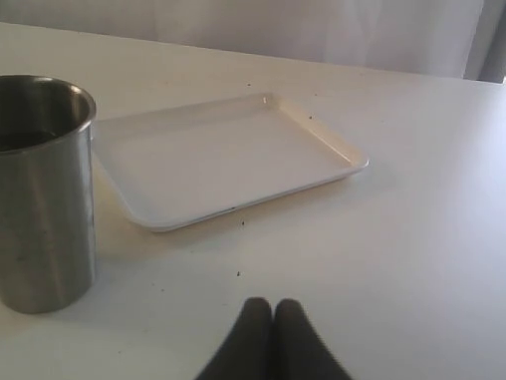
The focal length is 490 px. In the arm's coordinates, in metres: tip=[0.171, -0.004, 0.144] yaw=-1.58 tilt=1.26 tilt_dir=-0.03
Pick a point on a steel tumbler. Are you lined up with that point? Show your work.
Steel tumbler: at (25, 190)
Where the gripper would land if lowered straight down: below the picture
Gap right in the picture ~ -0.117 m
Gap up in the picture ~ 0.127 m
Picture right, in the arm's axes = (cos(yaw), sin(yaw)) = (cos(-1.58), sin(-1.58)) = (-0.009, -1.000)
Picture up, in the arm's axes = (-sin(yaw), cos(yaw)) = (1.000, -0.009)
Move = gap right * picture right + gap up * picture up = -0.117 * (-0.009, -1.000) + 0.127 * (1.000, -0.009) = (0.128, 0.116) m
Target = tip + move = (0.171, -0.004) + (0.128, 0.116) = (0.299, 0.112) m
Distance to move = sqrt(0.128**2 + 0.116**2) = 0.173 m
Lined up (within 0.02 m)? 0.173 >= 0.02, so no
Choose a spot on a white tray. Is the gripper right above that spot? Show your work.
White tray: at (224, 156)
Where the gripper would land if lowered straight down: below the picture
Gap right in the picture ~ -0.031 m
Gap up in the picture ~ 0.341 m
Picture right, in the arm's axes = (cos(yaw), sin(yaw)) = (cos(-1.58), sin(-1.58)) = (-0.009, -1.000)
Picture up, in the arm's axes = (-sin(yaw), cos(yaw)) = (1.000, -0.009)
Move = gap right * picture right + gap up * picture up = -0.031 * (-0.009, -1.000) + 0.341 * (1.000, -0.009) = (0.341, 0.028) m
Target = tip + move = (0.171, -0.004) + (0.341, 0.028) = (0.512, 0.024) m
Distance to move = sqrt(0.341**2 + 0.028**2) = 0.342 m
Lined up (within 0.02 m)? 0.342 >= 0.02, so no
